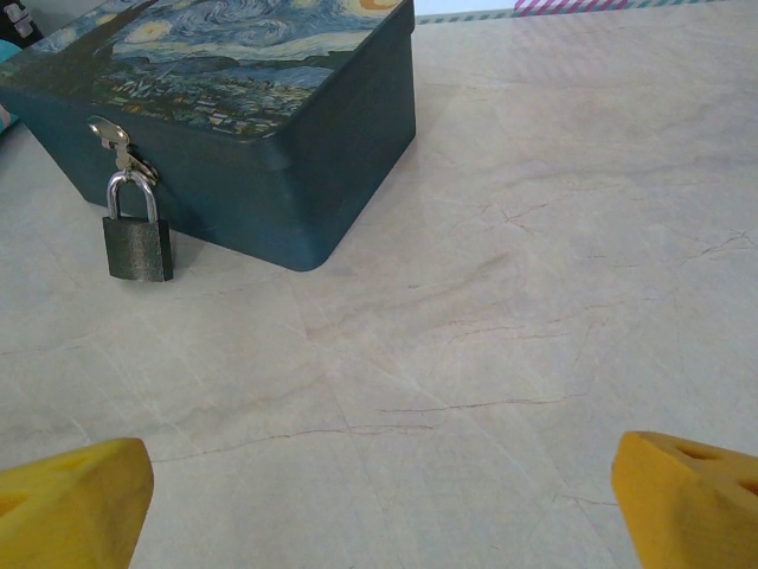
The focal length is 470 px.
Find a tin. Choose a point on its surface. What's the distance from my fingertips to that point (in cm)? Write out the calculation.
Where the fingertips would meet: pixel (380, 461), depth ≈ 9.3 cm
Tin: pixel (296, 154), depth ≈ 17.1 cm
Forward = object depth − fingertip depth = 17.1 − 9.3 = 7.8 cm
Right of the fingertips ≈ -3.0 cm
Down from the fingertips ≈ -8.3 cm
Straight-line distance = √(forward² + right² + down²) = √(7.8² + (-3.0)² + (-8.3)²) = 11.8 cm
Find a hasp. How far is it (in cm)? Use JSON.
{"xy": [109, 133], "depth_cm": 19.1}
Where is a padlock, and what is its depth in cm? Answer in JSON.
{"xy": [137, 243], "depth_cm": 20.9}
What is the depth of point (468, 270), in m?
0.20
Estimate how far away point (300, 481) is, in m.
0.16
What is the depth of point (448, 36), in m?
0.35
